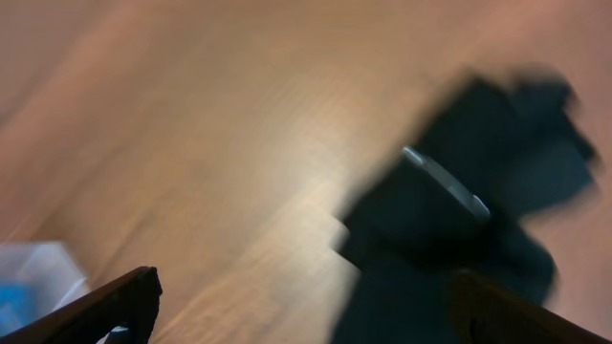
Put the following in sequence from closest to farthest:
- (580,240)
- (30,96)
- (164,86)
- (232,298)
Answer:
(580,240)
(232,298)
(164,86)
(30,96)

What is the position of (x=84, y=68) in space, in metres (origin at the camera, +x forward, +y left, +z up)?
(0.414, 0.295, 0.138)

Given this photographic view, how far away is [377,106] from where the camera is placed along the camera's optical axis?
0.329 m

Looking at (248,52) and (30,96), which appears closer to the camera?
(248,52)

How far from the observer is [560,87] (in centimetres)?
29.3

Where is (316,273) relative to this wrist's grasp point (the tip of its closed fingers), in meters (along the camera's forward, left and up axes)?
(0.234, -0.015, -0.074)

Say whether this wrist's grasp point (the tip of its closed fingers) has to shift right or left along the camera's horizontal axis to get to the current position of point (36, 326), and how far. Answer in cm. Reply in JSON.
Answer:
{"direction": "left", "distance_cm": 5.1}

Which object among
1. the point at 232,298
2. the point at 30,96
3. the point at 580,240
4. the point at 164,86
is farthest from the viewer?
the point at 30,96

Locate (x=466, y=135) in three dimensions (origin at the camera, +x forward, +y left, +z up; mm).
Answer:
(308, -162, 35)

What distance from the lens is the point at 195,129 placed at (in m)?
0.373

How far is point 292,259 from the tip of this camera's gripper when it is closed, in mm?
249

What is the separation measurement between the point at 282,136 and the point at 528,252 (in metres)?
0.268

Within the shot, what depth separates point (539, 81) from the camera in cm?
29.7

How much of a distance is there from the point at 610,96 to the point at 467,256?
197mm

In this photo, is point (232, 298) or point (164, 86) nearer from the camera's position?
point (232, 298)

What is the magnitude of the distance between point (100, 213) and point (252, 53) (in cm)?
27.8

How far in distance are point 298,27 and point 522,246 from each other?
0.323 metres

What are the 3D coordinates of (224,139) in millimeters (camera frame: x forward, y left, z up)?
(364, 92, 36)

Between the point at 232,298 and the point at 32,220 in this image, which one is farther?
the point at 32,220

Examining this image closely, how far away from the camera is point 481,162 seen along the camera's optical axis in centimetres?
30.3

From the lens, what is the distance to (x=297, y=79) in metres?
0.350

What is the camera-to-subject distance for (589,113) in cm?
28.6

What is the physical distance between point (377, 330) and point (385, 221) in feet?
0.360

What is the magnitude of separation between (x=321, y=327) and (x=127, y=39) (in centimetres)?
42.6

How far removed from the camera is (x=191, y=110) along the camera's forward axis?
37.5cm

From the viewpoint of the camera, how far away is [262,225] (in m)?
0.346

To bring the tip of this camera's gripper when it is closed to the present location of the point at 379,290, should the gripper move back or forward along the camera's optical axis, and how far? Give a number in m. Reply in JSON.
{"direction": "forward", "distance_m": 0.219}
